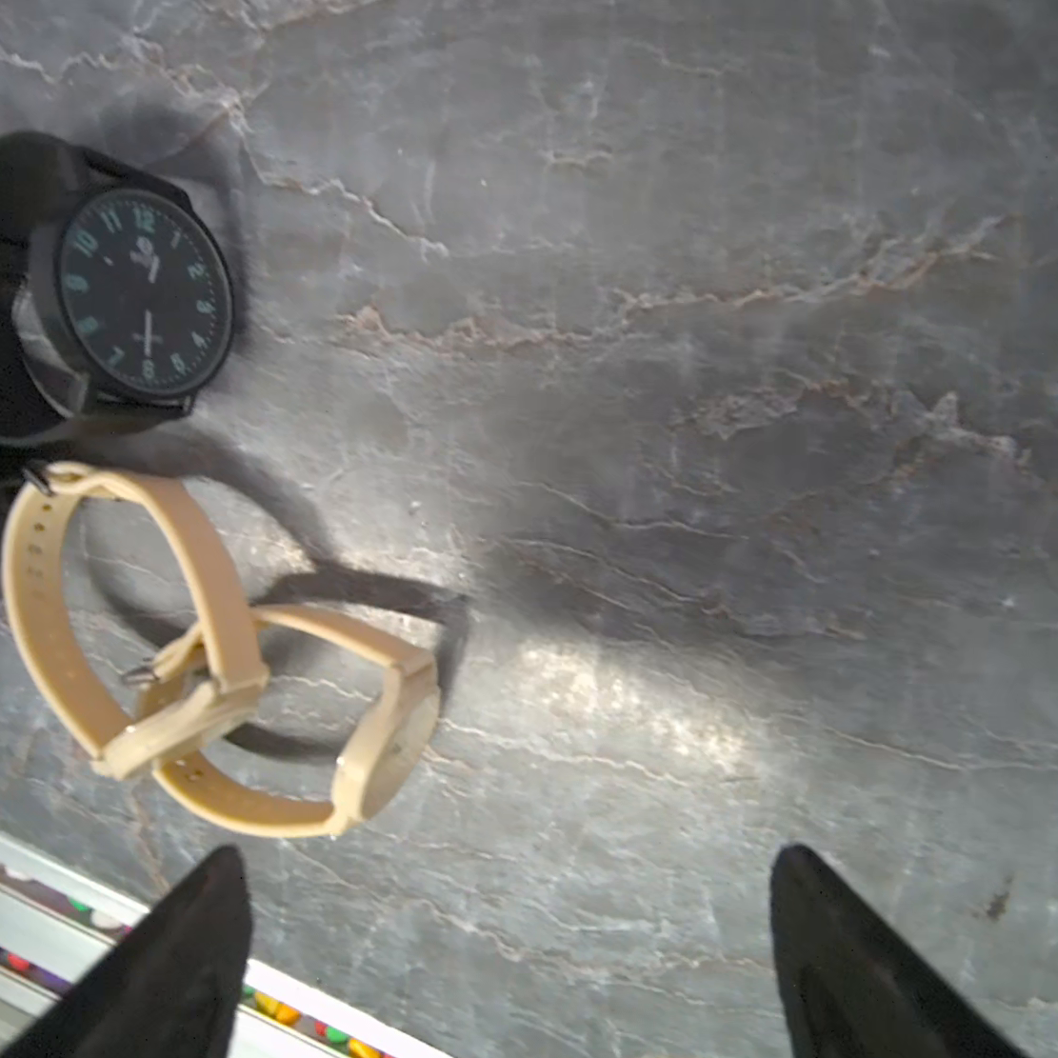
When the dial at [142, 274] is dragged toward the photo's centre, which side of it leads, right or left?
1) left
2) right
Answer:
2)
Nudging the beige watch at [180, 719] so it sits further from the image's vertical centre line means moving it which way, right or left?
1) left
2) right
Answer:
1)
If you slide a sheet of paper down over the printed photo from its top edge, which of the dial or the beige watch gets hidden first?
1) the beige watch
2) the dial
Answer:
2)
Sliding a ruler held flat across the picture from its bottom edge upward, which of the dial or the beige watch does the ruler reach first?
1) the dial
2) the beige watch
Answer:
2)
